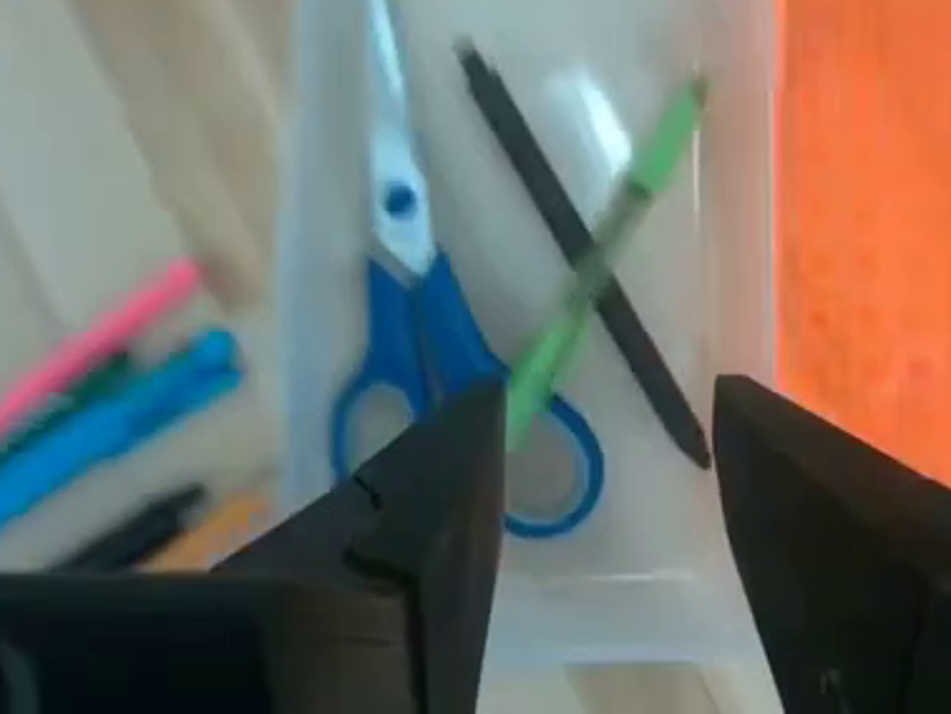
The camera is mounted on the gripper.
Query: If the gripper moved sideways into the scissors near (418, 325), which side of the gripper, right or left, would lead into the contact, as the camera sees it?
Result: Left
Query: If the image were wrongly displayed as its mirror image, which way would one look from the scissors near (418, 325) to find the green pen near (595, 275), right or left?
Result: Left
